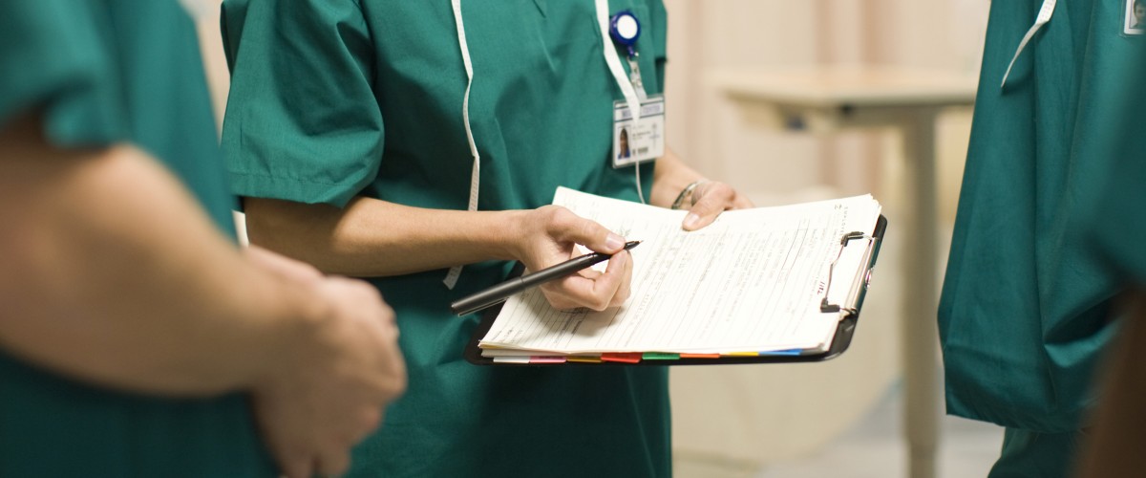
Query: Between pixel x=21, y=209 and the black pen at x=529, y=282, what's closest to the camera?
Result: pixel x=21, y=209
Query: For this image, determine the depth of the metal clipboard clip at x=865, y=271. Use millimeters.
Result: 1126
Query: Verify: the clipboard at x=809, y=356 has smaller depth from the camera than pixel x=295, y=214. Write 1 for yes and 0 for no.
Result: 1
